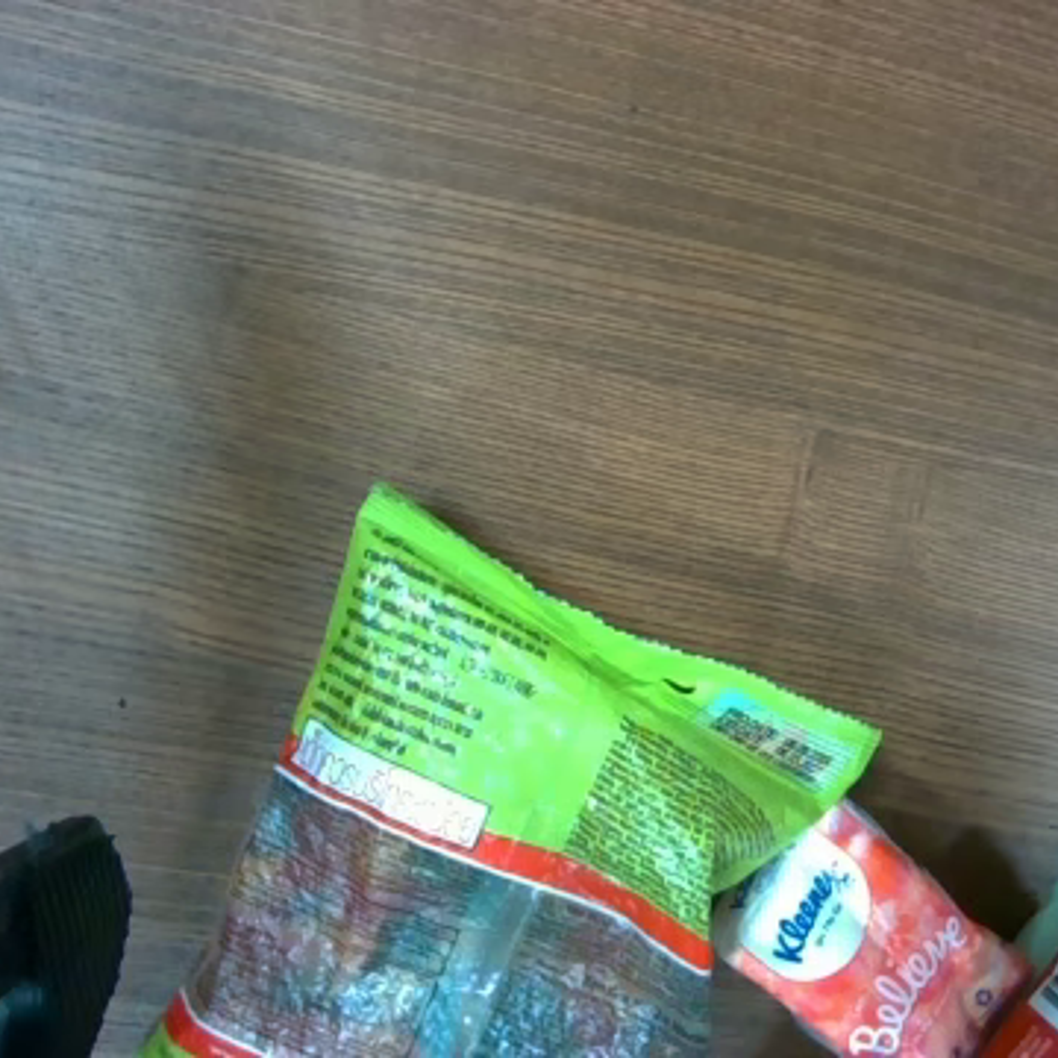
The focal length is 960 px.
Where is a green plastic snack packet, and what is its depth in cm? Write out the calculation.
Pixel: (548, 774)
Edge pixels: (278, 776), (707, 989)
Size in the image = √((707 - 278)² + (989 - 776)²) = 479 px
Physical size ≈ 11.4 cm
Depth = focal length · physical size / size in the image = 960 · 11.4 / 479 = 22.8 cm
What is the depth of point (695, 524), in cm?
27.1
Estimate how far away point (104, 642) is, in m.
0.245
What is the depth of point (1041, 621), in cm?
28.7
